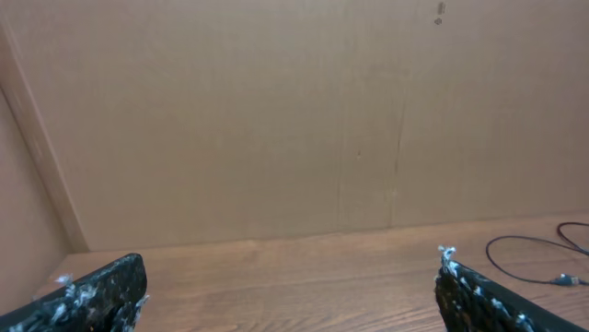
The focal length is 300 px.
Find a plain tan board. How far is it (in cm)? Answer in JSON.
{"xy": [219, 104], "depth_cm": 65.8}
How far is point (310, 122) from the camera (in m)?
0.690
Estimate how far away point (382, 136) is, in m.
0.719
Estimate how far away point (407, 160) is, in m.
0.749
